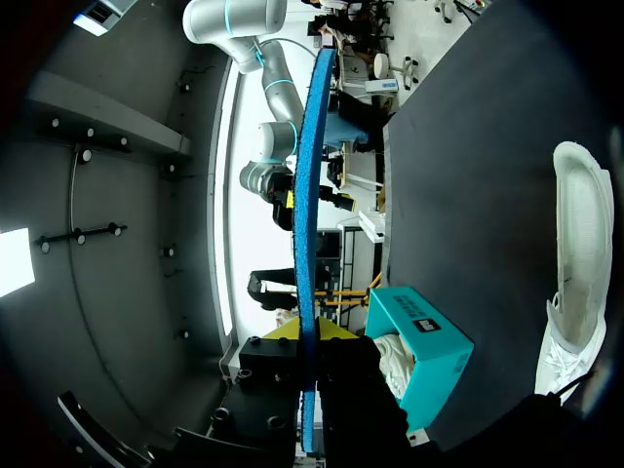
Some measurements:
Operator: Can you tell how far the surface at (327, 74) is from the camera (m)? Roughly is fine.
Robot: approx. 0.07 m
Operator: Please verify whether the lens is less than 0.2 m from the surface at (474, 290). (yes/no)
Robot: no
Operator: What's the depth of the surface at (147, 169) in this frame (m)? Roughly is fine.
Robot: approx. 2.01 m
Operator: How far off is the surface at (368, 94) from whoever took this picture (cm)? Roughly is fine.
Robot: approx. 230 cm
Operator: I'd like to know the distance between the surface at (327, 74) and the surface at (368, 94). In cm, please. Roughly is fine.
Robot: approx. 309 cm
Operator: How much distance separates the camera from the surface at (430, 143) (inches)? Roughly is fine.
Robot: approx. 18 in
